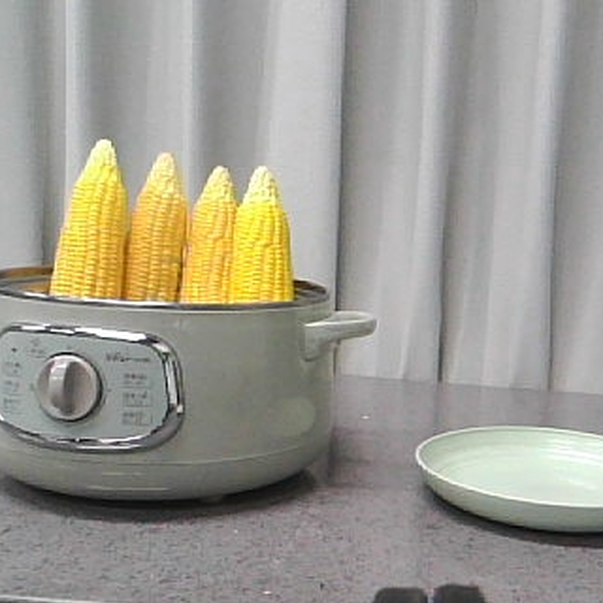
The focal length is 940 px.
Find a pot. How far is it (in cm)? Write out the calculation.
Location: (108, 400)
Edge pixels: (154, 499), (165, 303)
Span in pixels = sqrt((165 - 154)^2 + (499 - 303)^2) = 196 px
Actual span ≈ 12.2 cm
Distance from the camera = focal length * actual span / span in pixels = 940 * 12.2 / 196 = 58.5 cm
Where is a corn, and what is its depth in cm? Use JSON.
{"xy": [87, 268], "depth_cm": 68.3}
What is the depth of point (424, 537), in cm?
59.4
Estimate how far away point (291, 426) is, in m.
0.629
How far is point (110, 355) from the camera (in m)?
0.555
